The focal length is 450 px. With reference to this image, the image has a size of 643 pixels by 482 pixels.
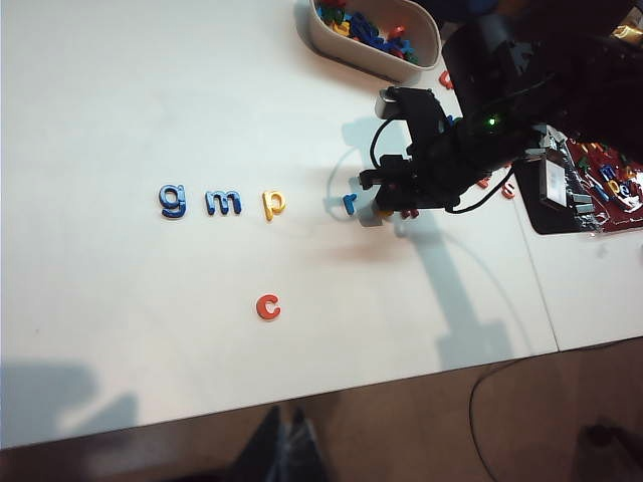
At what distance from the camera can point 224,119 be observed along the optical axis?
19.54 inches

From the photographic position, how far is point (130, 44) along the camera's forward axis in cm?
47.9

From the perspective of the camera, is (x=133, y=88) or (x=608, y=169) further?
(x=608, y=169)

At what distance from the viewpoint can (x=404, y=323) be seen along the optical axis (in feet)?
1.646

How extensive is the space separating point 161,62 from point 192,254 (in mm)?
216

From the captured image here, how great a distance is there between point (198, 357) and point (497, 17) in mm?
383

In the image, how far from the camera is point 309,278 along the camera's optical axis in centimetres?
47.3

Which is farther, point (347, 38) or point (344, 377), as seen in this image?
point (347, 38)

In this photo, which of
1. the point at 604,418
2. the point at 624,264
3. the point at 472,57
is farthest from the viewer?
the point at 604,418

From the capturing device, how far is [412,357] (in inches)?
19.33

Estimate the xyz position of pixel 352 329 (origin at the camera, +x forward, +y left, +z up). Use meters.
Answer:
(0.473, -0.023, -0.091)

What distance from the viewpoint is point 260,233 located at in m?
0.467

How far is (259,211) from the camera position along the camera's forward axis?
0.476 meters

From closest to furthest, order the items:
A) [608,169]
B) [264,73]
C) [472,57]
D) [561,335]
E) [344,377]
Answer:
[472,57], [344,377], [264,73], [561,335], [608,169]

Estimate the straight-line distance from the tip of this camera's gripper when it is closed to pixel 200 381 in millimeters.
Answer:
328

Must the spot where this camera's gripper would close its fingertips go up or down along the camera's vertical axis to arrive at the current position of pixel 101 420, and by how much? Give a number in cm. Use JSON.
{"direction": "down", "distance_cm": 10.1}

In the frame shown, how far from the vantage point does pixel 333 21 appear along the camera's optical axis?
0.602 metres

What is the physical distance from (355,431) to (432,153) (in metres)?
0.959

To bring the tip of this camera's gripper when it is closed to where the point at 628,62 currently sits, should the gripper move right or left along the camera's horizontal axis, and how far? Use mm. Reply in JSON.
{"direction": "right", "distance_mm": 185}

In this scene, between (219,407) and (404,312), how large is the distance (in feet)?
0.720

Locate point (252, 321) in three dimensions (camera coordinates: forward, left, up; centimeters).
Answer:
(43.3, 7.3, -7.6)

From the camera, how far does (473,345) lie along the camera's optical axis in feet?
1.739

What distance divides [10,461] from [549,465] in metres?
1.409

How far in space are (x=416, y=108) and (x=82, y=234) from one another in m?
0.335

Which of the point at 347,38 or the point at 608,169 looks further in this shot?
the point at 608,169

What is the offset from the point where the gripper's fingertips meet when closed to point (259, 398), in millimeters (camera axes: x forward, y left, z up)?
(317, 54, -103)

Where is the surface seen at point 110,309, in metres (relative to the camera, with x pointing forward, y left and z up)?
(0.386, 0.185, -0.057)
